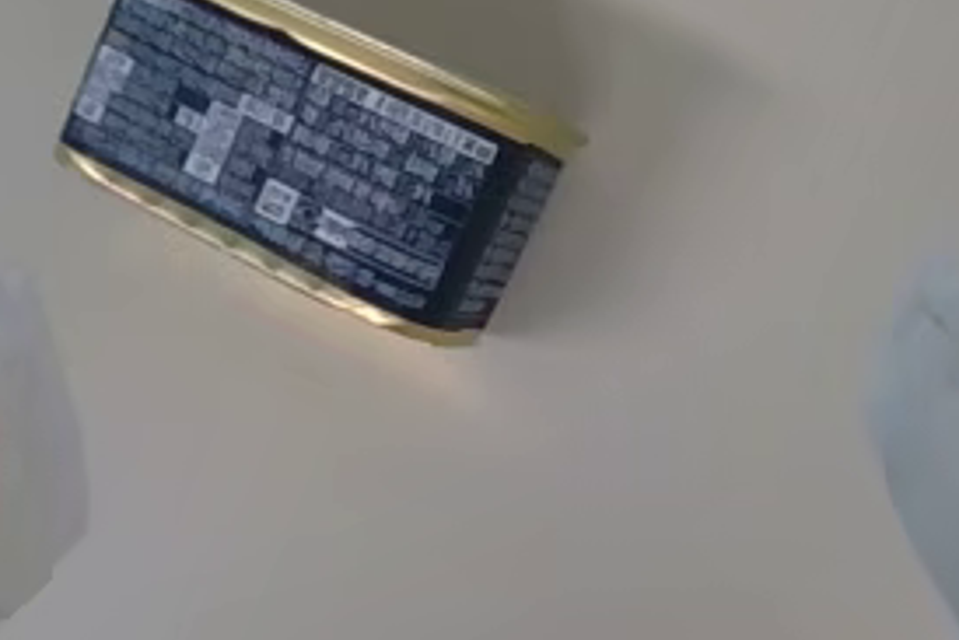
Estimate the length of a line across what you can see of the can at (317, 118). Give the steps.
True size ≈ 4.8 cm
Edges: (252, 261), (357, 32)
Apparent size = √((357 - 252)² + (261 - 32)²) = 252 px
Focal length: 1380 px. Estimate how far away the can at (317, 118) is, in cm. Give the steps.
Distance from the camera = focal length × true size / apparent size = 1380 × 4.8 / 252 = 26.3 cm
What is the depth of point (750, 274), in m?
0.296
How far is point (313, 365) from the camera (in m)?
0.321
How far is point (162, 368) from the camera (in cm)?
33.1
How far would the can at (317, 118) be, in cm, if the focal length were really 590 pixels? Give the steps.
Distance from the camera = focal length × true size / apparent size = 590 × 4.8 / 252 = 11.2 cm
